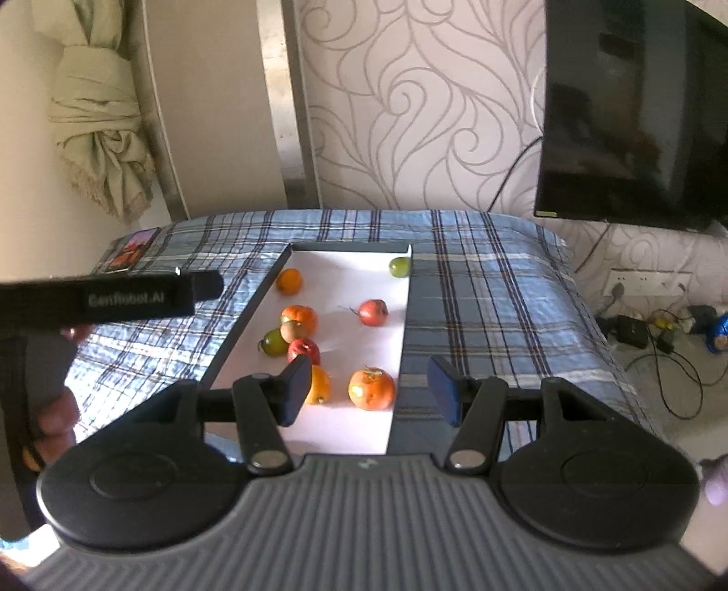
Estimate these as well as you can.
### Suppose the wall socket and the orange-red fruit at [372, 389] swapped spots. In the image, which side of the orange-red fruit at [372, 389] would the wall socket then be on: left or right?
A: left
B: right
A

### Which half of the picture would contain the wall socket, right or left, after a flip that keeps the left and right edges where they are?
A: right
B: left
A

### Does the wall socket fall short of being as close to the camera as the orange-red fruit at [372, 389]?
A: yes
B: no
A

